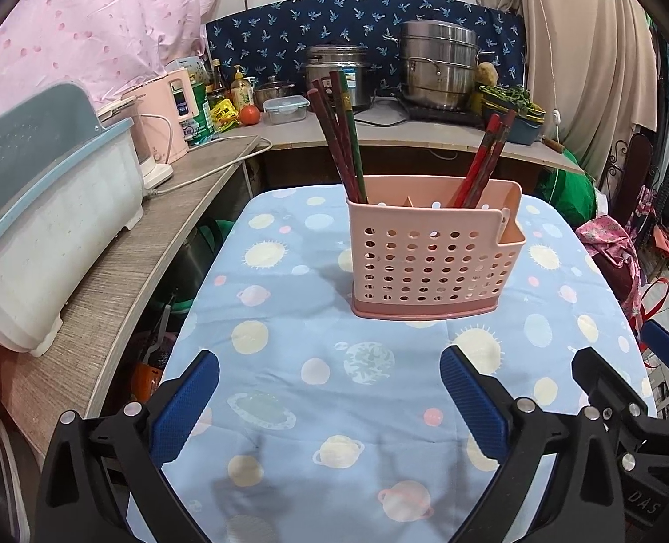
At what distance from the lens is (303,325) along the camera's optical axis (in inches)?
12.14

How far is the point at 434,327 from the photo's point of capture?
293mm

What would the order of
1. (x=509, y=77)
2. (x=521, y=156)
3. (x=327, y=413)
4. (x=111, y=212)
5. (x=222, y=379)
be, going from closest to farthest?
1. (x=327, y=413)
2. (x=222, y=379)
3. (x=111, y=212)
4. (x=521, y=156)
5. (x=509, y=77)

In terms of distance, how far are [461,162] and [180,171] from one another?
0.80m

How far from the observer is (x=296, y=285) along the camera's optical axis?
0.35 meters

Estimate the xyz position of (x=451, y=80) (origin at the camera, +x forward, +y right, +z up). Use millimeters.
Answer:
(659, 382, 611)

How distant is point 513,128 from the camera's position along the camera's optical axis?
2.112 ft

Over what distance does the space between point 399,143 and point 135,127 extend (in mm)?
669

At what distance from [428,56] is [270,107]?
1.774ft

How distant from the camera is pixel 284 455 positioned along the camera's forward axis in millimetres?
207

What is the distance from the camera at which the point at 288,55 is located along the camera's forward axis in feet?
3.00

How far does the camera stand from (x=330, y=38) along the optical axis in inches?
33.14

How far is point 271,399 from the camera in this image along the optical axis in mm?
248

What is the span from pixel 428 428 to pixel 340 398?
0.296ft

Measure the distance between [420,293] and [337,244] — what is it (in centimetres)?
16.8

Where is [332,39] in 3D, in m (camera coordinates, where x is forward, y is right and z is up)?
(0.847, -0.002, 0.981)

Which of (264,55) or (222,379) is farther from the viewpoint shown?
(264,55)

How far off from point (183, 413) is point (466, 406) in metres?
0.10

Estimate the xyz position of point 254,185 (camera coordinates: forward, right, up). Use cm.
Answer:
(82.7, -25.7, 27.8)

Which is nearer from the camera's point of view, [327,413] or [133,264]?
[327,413]

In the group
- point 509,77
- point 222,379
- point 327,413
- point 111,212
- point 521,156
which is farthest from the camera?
point 509,77

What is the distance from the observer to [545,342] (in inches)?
9.96

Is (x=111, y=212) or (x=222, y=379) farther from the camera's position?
(x=111, y=212)
